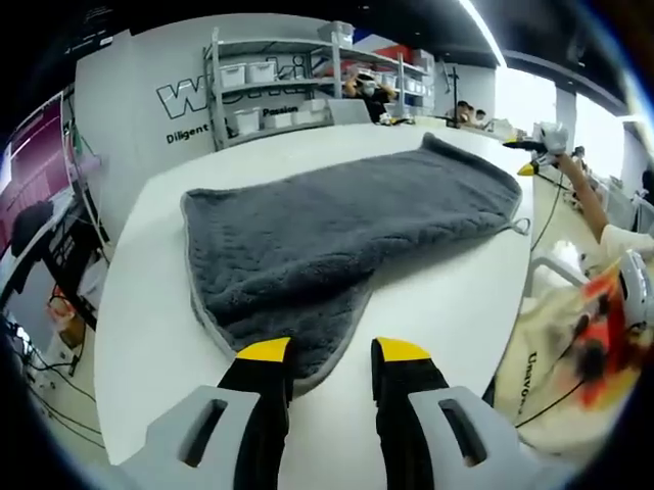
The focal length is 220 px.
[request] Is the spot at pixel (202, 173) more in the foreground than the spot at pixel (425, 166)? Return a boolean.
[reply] False
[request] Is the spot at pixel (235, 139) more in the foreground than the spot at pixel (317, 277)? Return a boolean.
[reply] False
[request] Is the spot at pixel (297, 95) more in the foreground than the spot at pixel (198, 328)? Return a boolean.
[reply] False
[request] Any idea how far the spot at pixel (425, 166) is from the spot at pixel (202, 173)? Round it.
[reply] Around 24 inches
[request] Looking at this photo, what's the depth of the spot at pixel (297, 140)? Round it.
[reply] Around 32 inches
